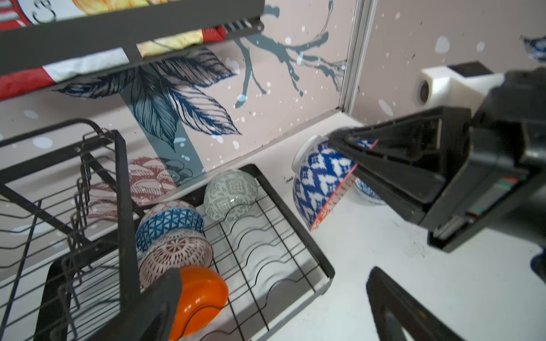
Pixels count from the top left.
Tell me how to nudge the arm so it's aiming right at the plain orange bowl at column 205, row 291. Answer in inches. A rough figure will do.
Left 4 inches / down 8 inches
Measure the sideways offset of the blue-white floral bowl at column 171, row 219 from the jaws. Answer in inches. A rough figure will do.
Left 7 inches
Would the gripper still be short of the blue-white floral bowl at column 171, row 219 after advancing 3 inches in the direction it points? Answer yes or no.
Yes
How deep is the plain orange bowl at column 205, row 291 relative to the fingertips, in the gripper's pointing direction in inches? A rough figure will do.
Roughly 5 inches
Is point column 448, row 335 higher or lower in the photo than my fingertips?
Lower
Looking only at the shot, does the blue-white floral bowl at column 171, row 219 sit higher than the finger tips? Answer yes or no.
Yes
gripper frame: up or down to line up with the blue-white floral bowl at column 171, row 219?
Down
